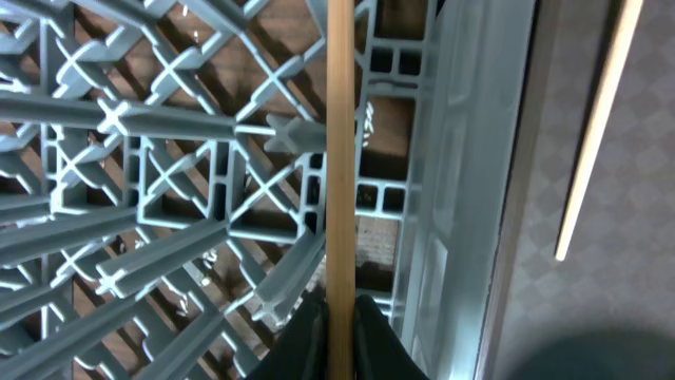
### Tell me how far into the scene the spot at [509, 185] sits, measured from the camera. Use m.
Roughly 0.176 metres.

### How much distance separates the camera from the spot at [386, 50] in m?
Roughly 0.165 metres.

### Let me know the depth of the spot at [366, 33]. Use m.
Roughly 0.164 metres.

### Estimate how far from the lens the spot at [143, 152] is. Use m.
Roughly 0.180 metres.

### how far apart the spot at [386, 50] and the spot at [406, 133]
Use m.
Roughly 0.041 metres.

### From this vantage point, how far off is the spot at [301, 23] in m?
Roughly 0.173 metres.

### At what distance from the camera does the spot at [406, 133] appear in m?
Roughly 0.173 metres.

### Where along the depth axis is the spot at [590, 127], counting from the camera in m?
Roughly 0.165 metres.

